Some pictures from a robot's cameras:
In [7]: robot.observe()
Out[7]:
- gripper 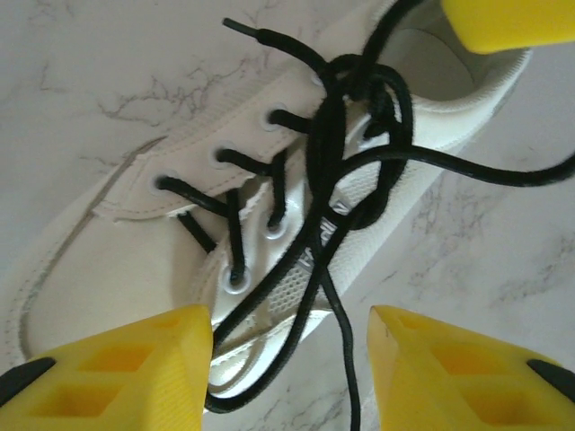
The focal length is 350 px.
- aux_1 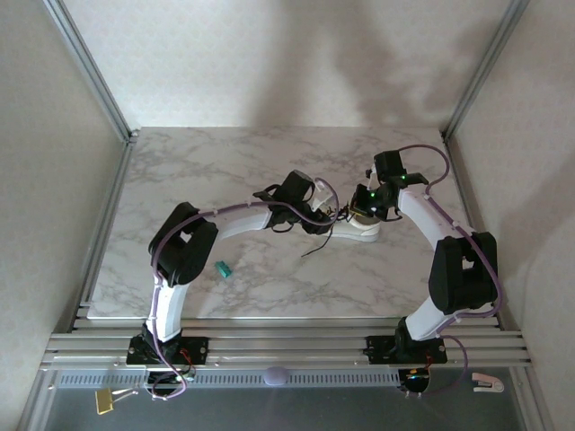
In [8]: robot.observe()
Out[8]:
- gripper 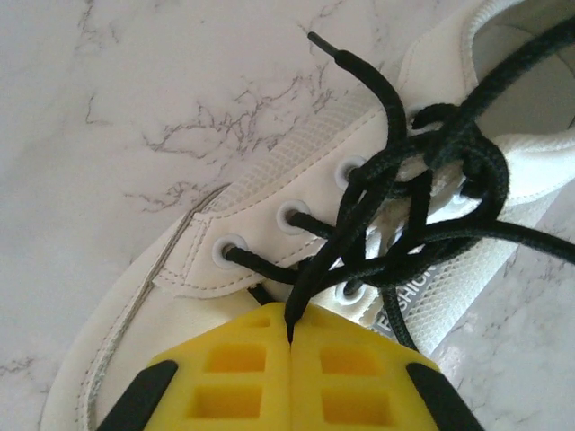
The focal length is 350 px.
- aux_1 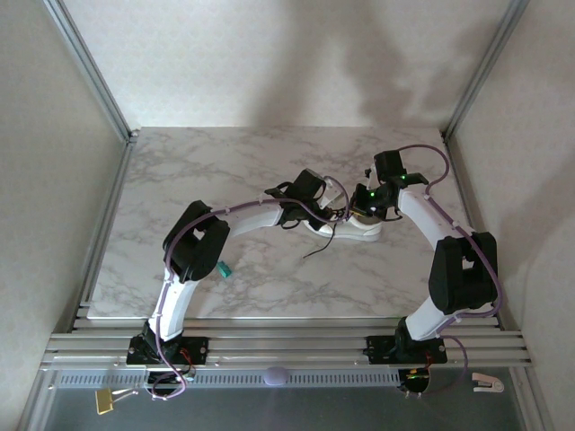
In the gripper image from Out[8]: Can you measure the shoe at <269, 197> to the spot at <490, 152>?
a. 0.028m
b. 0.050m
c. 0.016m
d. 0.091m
b. 0.050m
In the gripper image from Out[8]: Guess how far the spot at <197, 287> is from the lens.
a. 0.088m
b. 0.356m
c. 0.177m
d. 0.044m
a. 0.088m
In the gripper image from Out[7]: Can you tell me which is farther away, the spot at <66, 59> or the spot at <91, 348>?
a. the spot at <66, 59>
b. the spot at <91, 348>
a. the spot at <66, 59>
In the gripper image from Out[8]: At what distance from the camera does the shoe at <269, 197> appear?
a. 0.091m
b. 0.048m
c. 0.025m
a. 0.091m
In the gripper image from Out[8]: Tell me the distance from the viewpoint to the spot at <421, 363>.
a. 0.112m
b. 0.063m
b. 0.063m
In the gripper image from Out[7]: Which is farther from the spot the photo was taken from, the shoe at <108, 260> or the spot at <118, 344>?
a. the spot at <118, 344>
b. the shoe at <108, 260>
b. the shoe at <108, 260>
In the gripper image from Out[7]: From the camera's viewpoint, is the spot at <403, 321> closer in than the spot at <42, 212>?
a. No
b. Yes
b. Yes
